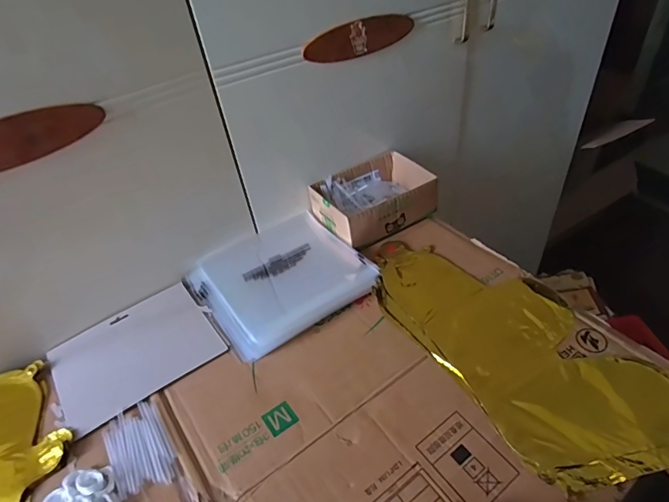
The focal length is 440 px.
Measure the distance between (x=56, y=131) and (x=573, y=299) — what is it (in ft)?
3.404

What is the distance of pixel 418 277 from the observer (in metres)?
0.655

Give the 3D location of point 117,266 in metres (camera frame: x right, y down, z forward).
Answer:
(-0.314, 0.024, 0.668)

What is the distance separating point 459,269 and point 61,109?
0.538 metres

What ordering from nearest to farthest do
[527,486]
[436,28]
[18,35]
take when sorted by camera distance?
[527,486] < [18,35] < [436,28]

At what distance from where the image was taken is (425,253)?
0.696m

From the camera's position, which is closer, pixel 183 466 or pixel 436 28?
pixel 183 466

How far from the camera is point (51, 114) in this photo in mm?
504

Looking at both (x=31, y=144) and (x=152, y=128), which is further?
(x=152, y=128)

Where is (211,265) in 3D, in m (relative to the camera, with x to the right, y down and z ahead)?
(-0.189, 0.023, 0.700)

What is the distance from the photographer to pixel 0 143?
49.3 centimetres

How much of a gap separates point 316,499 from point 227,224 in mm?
443

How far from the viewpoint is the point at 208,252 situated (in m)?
0.718

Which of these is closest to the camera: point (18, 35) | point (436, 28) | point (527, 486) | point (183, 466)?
point (527, 486)

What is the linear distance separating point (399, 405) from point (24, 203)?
0.529 metres

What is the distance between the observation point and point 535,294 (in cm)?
61.4

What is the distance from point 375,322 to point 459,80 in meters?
0.492

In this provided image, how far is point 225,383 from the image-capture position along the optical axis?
0.557m

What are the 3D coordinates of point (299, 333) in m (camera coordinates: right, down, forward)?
(-0.046, 0.114, 0.604)

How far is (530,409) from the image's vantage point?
48.4 centimetres

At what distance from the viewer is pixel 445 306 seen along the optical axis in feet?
1.985

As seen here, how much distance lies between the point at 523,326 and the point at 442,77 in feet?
1.613
